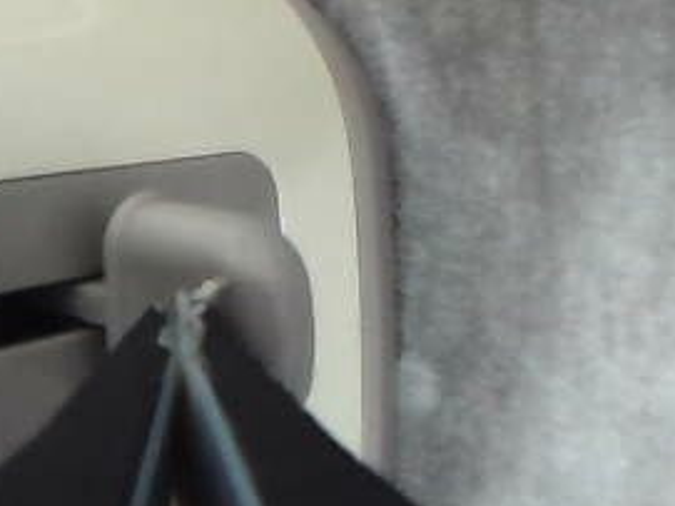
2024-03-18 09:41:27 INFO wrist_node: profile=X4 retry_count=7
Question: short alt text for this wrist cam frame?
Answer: Gripper at a grey lever on an appliance

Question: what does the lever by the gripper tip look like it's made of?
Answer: Plastic, by the look of it

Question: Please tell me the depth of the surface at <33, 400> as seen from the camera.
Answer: 147 mm

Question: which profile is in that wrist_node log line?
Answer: X4

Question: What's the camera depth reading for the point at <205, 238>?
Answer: 147 mm

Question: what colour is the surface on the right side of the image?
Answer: Mottled grey

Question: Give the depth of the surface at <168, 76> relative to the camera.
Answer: 167 mm

